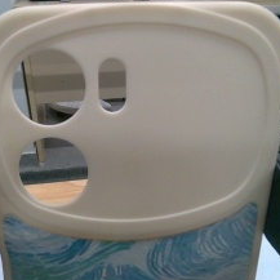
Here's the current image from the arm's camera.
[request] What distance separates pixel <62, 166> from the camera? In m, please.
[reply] 1.41 m
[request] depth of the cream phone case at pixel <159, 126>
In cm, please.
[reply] 7 cm
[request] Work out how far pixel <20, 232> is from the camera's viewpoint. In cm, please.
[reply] 7 cm
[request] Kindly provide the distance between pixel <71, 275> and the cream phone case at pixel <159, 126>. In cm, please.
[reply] 5 cm
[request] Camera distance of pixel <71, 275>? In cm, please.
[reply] 7 cm
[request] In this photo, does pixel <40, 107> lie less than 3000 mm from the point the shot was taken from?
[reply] yes
